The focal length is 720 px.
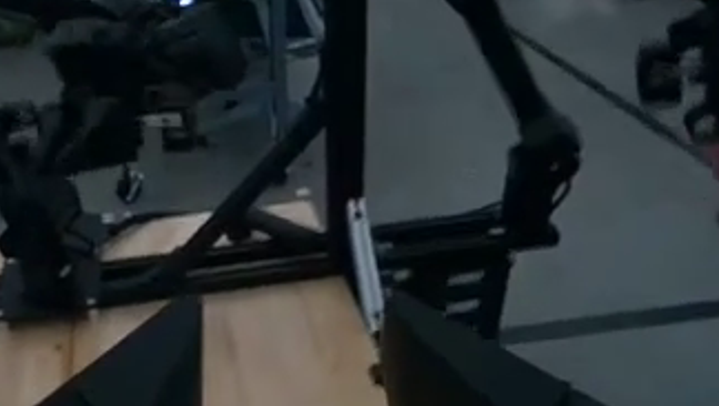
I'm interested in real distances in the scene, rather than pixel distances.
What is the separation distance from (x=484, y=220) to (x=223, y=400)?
46.0 cm

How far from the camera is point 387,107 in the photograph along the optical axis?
3.662 m

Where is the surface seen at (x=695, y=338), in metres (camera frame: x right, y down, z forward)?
(1.022, 0.421, 2.410)

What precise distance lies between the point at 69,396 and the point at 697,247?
3072mm

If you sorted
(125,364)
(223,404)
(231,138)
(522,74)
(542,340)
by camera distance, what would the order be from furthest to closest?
1. (231,138)
2. (542,340)
3. (522,74)
4. (223,404)
5. (125,364)

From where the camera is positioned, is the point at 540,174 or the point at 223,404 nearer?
the point at 223,404

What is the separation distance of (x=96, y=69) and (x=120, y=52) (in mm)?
28

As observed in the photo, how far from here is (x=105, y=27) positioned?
1.959ft

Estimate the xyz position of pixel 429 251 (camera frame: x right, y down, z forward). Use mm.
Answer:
(87, 64, 967)

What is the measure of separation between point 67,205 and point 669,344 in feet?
6.794

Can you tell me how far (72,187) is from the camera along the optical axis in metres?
0.804

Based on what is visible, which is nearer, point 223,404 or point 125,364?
point 125,364

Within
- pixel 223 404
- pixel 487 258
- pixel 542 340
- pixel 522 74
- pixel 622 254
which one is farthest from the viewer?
pixel 622 254

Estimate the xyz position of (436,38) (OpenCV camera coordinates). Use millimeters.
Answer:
(449, -1012, 4586)

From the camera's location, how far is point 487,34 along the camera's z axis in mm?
851

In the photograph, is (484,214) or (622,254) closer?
(484,214)

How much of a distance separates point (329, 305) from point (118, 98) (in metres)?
0.398

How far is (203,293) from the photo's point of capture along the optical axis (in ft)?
2.911

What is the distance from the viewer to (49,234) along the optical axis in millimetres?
776

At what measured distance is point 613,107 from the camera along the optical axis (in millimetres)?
4024

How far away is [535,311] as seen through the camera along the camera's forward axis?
8.129 feet

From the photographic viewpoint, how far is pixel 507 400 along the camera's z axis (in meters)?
0.075

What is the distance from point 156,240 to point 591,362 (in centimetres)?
167.9
